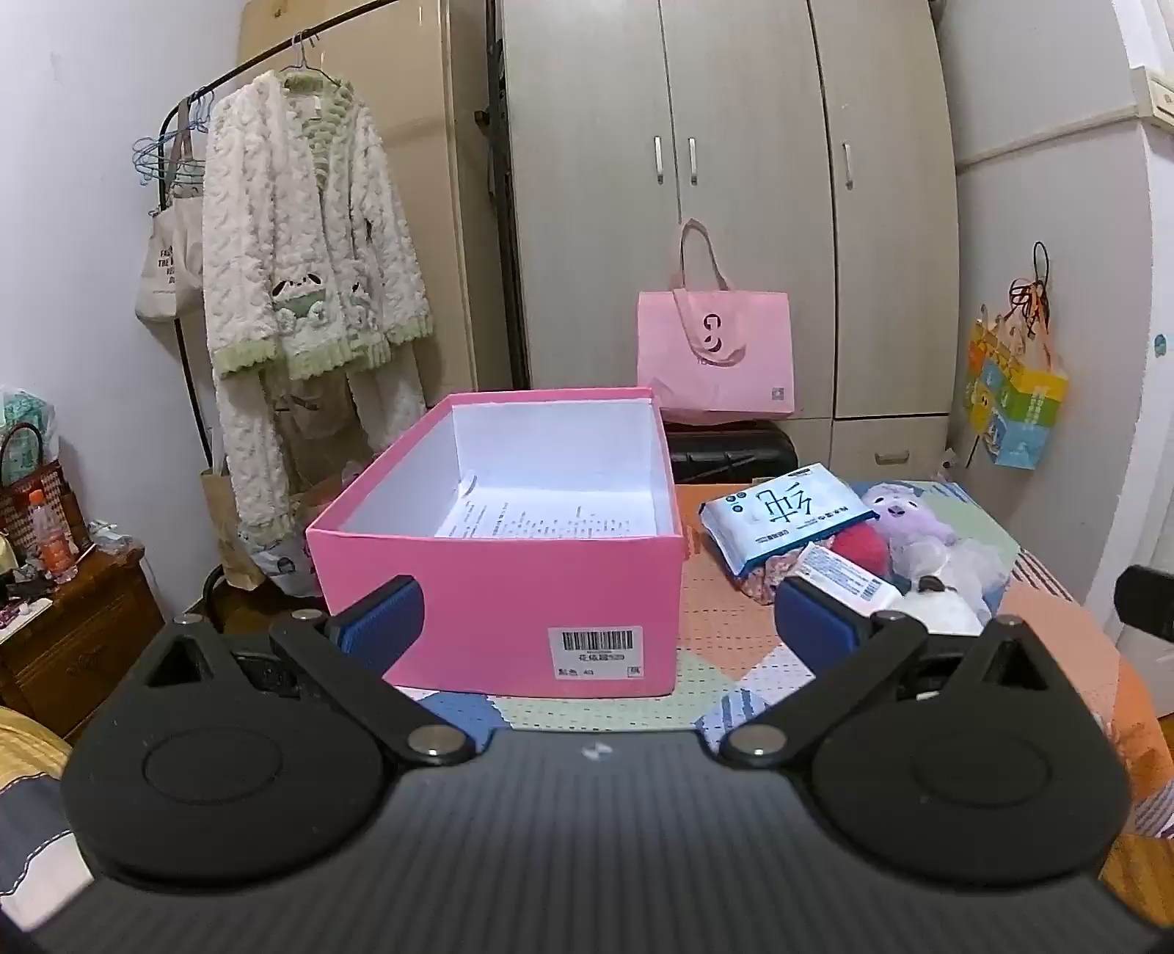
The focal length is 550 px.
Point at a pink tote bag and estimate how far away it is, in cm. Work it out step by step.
Location: (711, 352)
Edge pixels: (637, 321), (789, 320)
Span in the image = √((789 − 637)² + (321 − 320)²) = 152 px
Actual span ≈ 31.0 cm
Depth = focal length × actual span / span in the image = 550 × 31.0 / 152 = 112.2 cm
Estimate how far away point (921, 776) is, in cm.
4.6
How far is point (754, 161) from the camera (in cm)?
101.8
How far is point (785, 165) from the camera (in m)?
1.01
